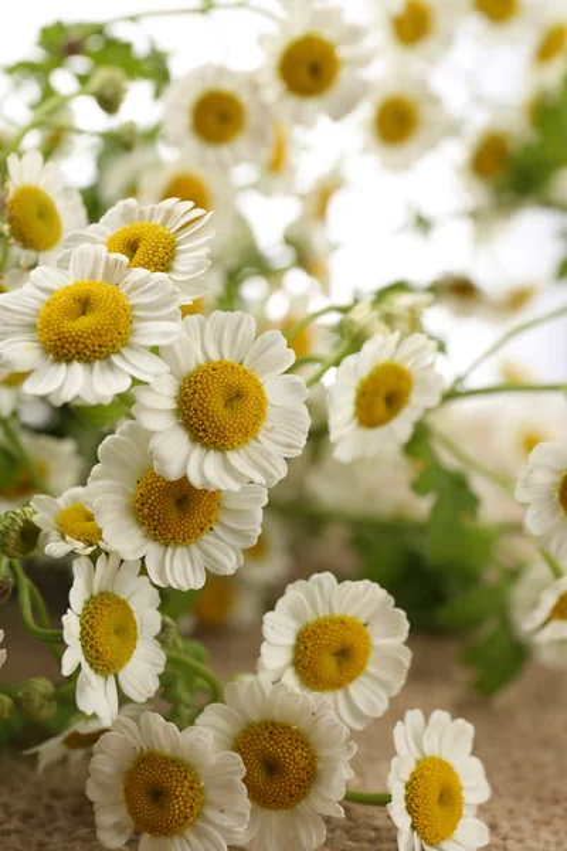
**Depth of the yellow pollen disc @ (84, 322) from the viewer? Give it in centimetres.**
16.3

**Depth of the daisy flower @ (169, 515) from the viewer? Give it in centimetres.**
16.7

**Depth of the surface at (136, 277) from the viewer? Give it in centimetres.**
16.3

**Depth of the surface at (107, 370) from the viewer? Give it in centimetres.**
16.2

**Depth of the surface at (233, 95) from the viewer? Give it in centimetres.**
23.4

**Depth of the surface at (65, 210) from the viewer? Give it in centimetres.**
19.9

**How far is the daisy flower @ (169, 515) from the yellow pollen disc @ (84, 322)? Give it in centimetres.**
2.2

